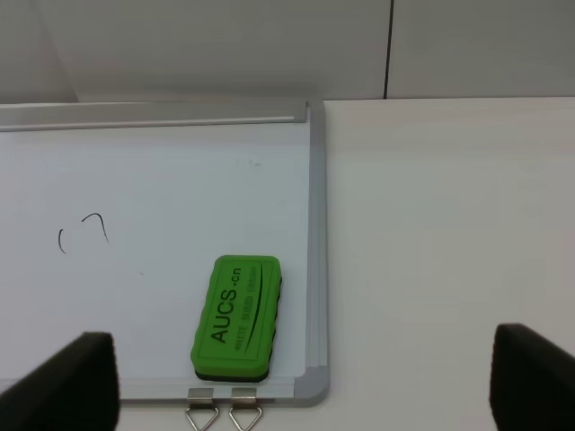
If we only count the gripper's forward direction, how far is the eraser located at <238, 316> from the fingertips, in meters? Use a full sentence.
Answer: The gripper's remaining advance to be level with the eraser located at <238, 316> is 0.263m.
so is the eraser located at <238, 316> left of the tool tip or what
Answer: Yes
